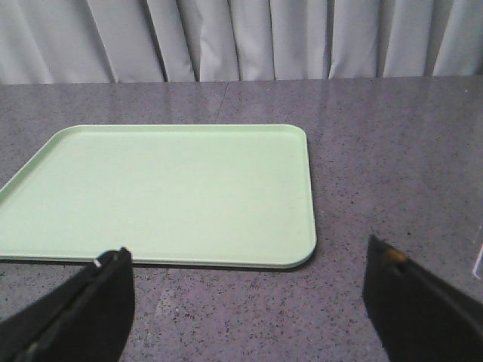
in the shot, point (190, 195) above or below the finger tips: above
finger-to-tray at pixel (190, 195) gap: 0.326 m
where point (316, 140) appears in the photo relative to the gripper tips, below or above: above
